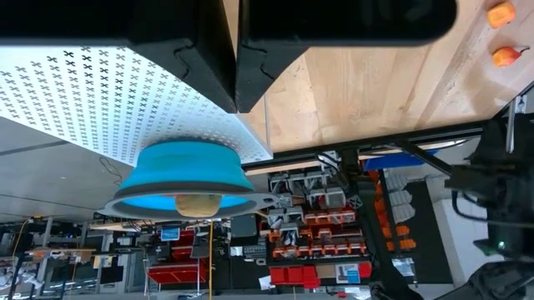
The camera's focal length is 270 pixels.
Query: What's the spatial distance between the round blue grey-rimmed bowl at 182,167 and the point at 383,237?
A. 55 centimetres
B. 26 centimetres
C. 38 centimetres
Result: A
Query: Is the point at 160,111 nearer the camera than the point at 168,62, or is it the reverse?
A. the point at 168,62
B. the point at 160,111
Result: A
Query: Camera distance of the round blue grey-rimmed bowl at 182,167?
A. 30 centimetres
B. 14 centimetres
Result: A
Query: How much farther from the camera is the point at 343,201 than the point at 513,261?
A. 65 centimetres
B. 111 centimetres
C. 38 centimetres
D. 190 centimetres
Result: D
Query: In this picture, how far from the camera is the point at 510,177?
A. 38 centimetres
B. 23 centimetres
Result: A
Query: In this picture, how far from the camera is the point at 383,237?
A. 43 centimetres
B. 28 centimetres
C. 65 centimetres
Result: C
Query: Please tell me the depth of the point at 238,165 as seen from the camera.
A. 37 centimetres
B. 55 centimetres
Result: A
